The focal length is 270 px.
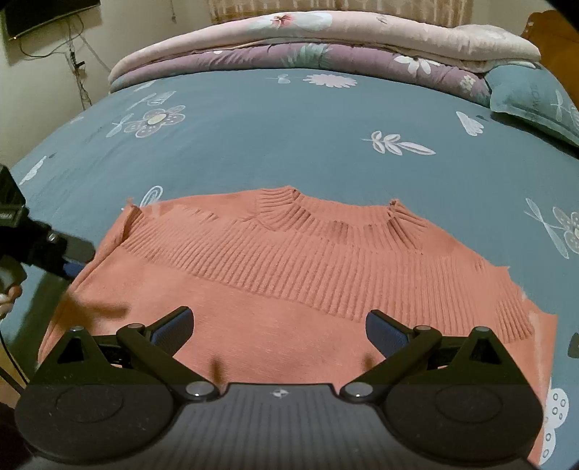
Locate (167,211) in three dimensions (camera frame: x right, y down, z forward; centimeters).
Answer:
(-13.5, -4.6, 30.2)

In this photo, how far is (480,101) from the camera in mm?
556

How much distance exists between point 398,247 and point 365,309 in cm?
8.6

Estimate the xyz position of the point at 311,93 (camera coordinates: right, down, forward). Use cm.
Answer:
(7.6, -37.4, 56.3)

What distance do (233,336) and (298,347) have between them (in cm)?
4.8

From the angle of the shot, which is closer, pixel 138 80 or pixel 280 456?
pixel 280 456

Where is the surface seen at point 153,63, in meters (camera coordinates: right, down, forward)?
(-0.561, -0.828, 0.887)

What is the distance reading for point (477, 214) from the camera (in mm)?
282

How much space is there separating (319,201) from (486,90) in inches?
29.72

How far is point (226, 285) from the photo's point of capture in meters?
0.22

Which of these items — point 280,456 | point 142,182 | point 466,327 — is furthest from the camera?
point 142,182

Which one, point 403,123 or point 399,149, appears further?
point 403,123

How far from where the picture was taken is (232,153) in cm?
39.7

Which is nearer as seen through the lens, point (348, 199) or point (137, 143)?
point (348, 199)

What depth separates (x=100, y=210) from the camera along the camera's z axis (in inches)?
13.35

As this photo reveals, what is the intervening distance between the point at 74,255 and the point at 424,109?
0.69m

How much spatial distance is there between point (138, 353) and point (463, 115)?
2.413 ft

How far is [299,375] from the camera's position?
0.552ft

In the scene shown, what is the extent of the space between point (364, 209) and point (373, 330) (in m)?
0.20

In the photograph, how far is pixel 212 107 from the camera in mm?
545

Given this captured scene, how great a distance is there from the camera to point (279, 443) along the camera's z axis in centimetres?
4.2

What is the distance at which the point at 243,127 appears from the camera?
1.497ft

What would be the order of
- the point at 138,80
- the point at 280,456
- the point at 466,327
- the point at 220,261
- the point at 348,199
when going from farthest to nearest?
the point at 138,80 > the point at 348,199 > the point at 220,261 > the point at 466,327 > the point at 280,456
